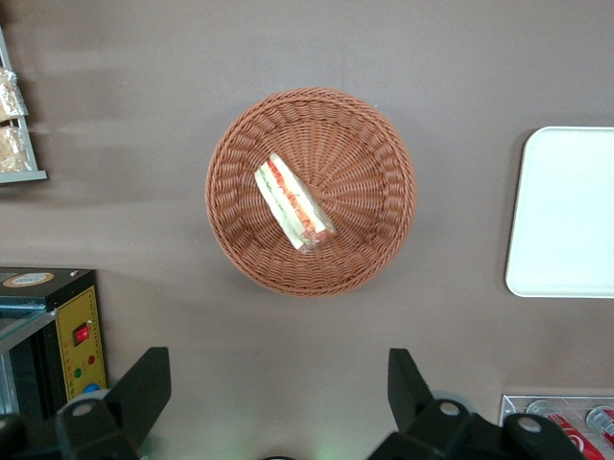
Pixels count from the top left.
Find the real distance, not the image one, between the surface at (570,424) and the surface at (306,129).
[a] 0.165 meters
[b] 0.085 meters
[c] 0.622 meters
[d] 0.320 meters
c
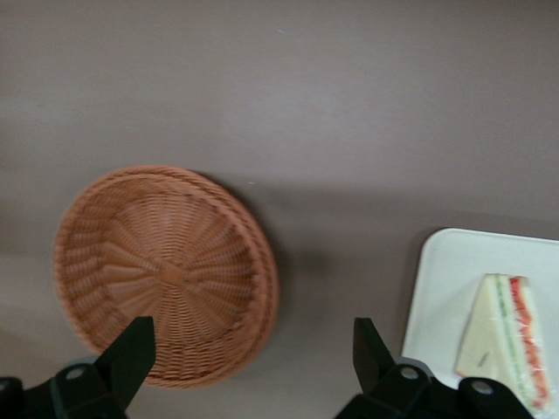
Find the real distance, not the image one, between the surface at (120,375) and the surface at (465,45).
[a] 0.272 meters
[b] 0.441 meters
b
